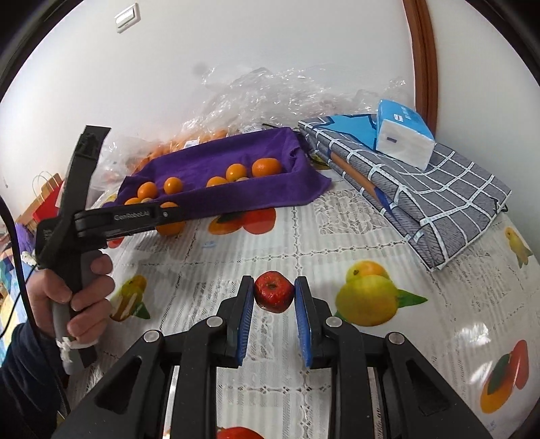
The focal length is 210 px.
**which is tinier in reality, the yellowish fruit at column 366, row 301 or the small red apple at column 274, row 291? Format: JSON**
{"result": "small red apple"}

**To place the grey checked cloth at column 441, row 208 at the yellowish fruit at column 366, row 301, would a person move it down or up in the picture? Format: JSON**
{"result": "down"}

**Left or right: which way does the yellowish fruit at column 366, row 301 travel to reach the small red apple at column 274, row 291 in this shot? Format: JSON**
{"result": "left"}

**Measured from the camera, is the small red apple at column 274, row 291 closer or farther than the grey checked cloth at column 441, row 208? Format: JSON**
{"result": "closer"}

